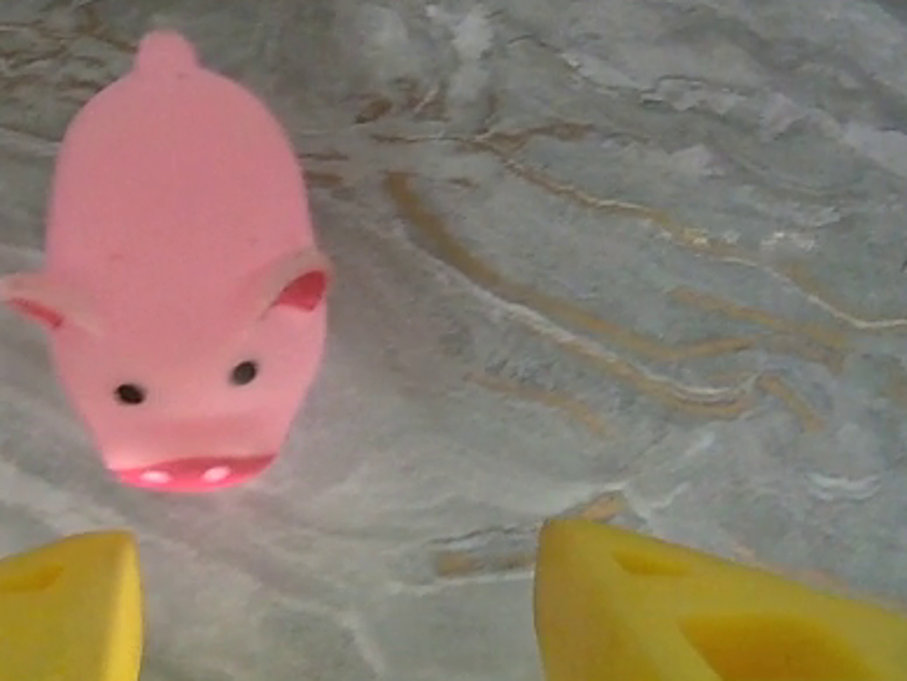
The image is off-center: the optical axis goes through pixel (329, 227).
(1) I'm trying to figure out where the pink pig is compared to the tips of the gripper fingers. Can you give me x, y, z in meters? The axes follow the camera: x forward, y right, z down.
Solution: -0.003, -0.016, -0.030
